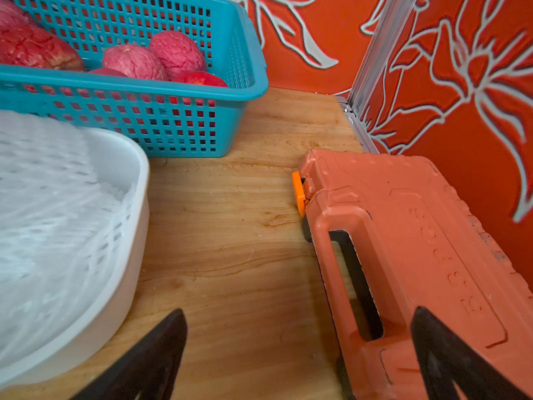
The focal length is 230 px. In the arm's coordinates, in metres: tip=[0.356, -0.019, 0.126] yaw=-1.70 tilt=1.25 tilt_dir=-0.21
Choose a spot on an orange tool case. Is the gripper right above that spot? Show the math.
Orange tool case: at (423, 237)
Going straight down, the gripper lands at: (265, 369)
Gap right in the picture ≈ 0.133 m
Gap up in the picture ≈ 0.094 m
Picture right, in the arm's axes = (cos(yaw), sin(yaw)) = (cos(-1.70), sin(-1.70)) = (-0.129, -0.992)
Picture up, in the arm's axes = (-sin(yaw), cos(yaw)) = (0.992, -0.129)
Move = gap right × picture right + gap up × picture up = 0.133 × (-0.129, -0.992) + 0.094 × (0.992, -0.129) = (0.076, -0.144) m
Target = tip + move = (0.356, -0.019) + (0.076, -0.144) = (0.432, -0.163) m
Length of the move = √(0.076² + (-0.144)²) = 0.163 m
Lined up (within 0.02 m)? 0.163 ≥ 0.02, so no
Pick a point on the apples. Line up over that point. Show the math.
Apples: at (134, 60)
Going straight down, the gripper lands at: (265, 369)
Gap right in the picture ≈ -0.190 m
Gap up in the picture ≈ 0.254 m
Picture right, in the arm's axes = (cos(yaw), sin(yaw)) = (cos(-1.70), sin(-1.70)) = (-0.129, -0.992)
Picture up, in the arm's axes = (-sin(yaw), cos(yaw)) = (0.992, -0.129)
Move = gap right × picture right + gap up × picture up = -0.190 × (-0.129, -0.992) + 0.254 × (0.992, -0.129) = (0.276, 0.156) m
Target = tip + move = (0.356, -0.019) + (0.276, 0.156) = (0.632, 0.137) m
Length of the move = √(0.276² + 0.156²) = 0.317 m
Lined up already (within 0.02 m)? 0.317 ≥ 0.02, so no
